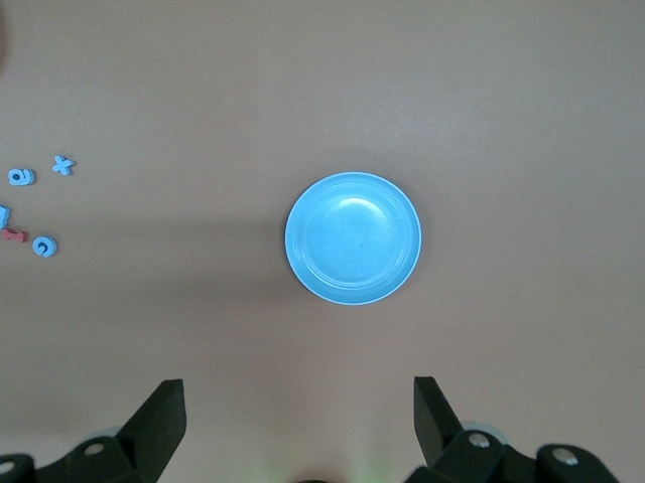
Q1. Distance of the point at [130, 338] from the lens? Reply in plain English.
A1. Its depth is about 63.6 cm.

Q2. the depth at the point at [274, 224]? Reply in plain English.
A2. Somewhere near 59.1 cm.

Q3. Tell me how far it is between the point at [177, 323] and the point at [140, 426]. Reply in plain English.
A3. Looks like 55.1 cm.

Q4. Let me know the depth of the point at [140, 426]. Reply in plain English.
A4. Around 11.4 cm.

